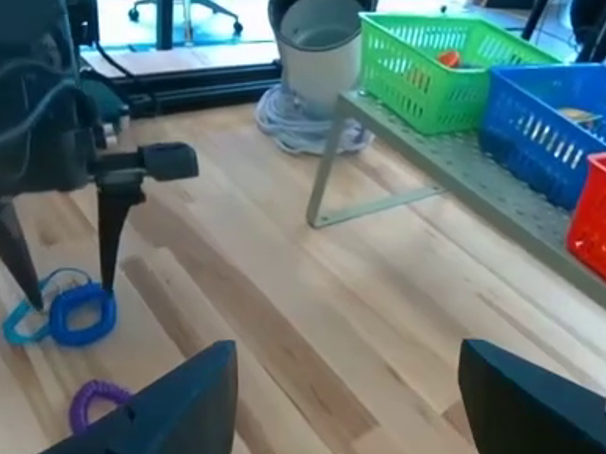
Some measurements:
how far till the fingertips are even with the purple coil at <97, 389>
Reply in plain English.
Something like 17.8cm.
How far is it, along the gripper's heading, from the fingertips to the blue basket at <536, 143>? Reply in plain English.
I'd say 26.0cm.
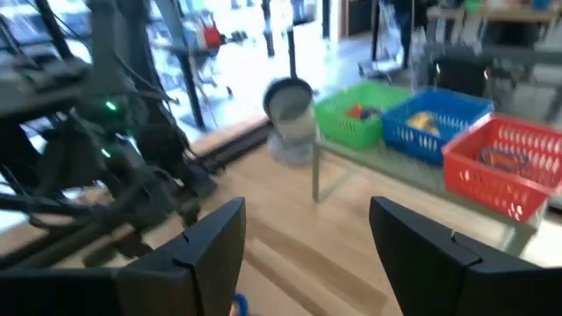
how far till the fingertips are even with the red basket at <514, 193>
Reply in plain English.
Something like 16.9cm.
